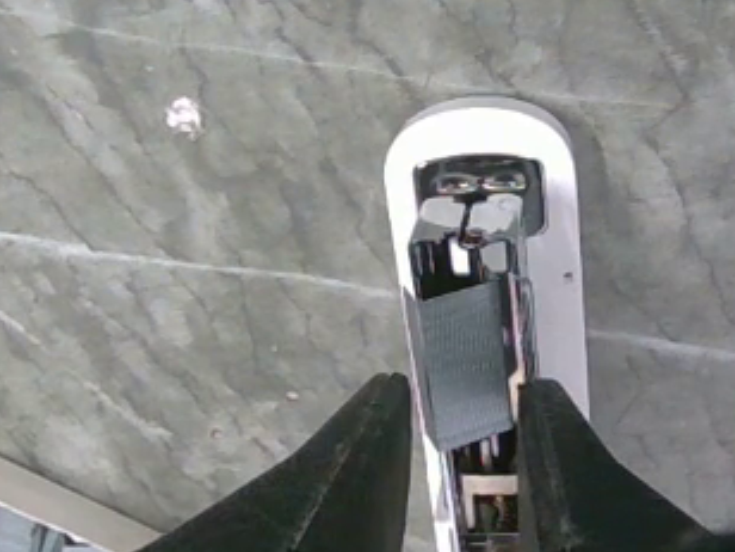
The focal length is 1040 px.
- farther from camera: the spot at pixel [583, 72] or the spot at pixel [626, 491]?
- the spot at pixel [583, 72]
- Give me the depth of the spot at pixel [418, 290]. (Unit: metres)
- 0.152 m
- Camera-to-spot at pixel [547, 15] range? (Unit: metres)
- 0.153 m
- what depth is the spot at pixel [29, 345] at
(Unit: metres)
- 0.203 m
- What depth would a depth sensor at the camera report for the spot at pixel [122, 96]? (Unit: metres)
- 0.174 m
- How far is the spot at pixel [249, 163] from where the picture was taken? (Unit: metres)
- 0.175 m
